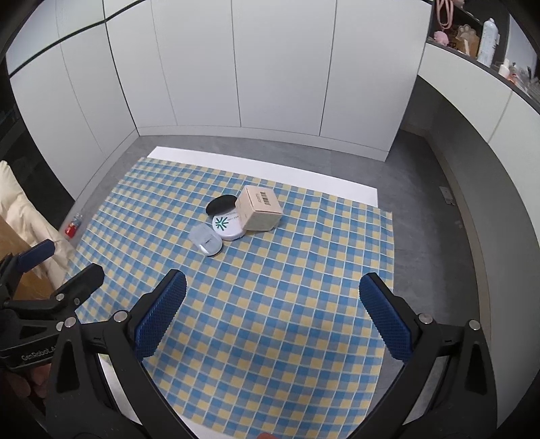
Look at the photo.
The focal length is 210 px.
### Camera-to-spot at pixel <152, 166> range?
16.8 in, roughly.

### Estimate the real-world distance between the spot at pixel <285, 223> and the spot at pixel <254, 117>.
Around 37.9 in, point to point.

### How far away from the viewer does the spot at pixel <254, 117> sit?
Maybe 43.5 in.

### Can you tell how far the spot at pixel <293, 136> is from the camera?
That's 46.0 in.

